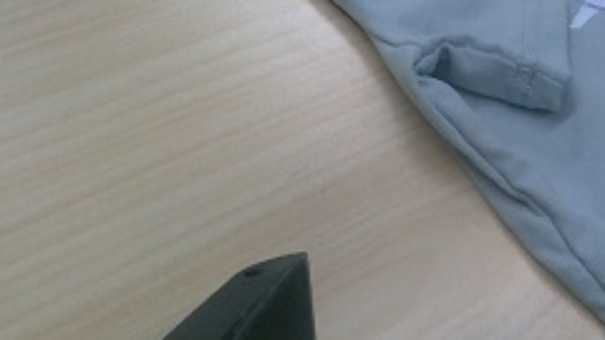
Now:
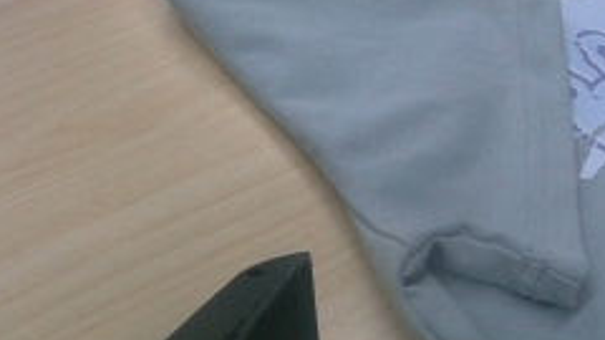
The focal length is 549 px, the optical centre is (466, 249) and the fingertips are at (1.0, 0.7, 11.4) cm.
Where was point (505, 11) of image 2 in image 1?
out of view
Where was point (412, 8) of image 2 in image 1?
out of view
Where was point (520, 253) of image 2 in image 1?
[513, 60]
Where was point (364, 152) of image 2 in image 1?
out of view
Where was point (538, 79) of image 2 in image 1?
out of view
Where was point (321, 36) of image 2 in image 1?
out of view
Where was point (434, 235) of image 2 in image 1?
[443, 41]
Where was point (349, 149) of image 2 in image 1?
out of view
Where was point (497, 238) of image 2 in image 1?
[495, 48]
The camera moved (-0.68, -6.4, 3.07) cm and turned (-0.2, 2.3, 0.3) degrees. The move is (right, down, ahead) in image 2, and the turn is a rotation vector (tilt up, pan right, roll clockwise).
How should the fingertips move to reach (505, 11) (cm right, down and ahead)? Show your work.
Match in image 1: out of view, so can't triangulate
Depth by eye ≈ 22.7 cm
Right of the camera = (x − centre x) × depth ÷ focal length = (505 − 466) × 22.7 ÷ 549 = 1.6 cm
Down from the camera = (y − centre y) × depth ÷ focal length = (11 − 249) × 22.7 ÷ 549 = -9.8 cm
From the fingertips = (right, down, depth) − fingertips = (1.6, -9.8, 22.7) − (1.0, 0.7, 11.4) = (0.6, -10.5, 11.3) cm
Between the fingers? no
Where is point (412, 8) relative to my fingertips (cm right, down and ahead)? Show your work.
Match in image 1: out of view, so can't triangulate
Depth by eye ≈ 21.8 cm
Right of the camera = (x − centre x) × depth ÷ focal length = (412 − 466) × 21.8 ÷ 549 = -2.1 cm
Down from the camera = (y − centre y) × depth ÷ focal length = (8 − 249) × 21.8 ÷ 549 = -9.6 cm
From the fingertips = (right, down, depth) − fingertips = (-2.1, -9.6, 21.8) − (1.0, 0.7, 11.4) = (-3.1, -10.3, 10.4) cm
Between the fingers? no
